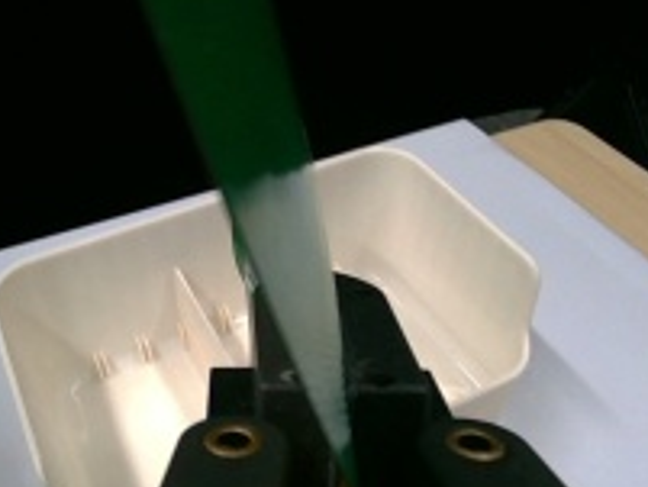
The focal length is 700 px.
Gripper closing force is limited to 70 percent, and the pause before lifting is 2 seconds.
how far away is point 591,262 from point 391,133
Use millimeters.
Approx. 920mm
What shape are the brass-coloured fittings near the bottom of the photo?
Round rings
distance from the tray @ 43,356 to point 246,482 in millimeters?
Approx. 311mm
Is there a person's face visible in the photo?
No, there isn't.
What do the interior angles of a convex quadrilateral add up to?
They add up to 360 degrees.
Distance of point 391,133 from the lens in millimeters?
Approx. 1369mm
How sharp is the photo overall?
It is somewhat soft and blurry, with little fine detail.
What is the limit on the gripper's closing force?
70 percent
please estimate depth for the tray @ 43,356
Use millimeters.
Approx. 341mm
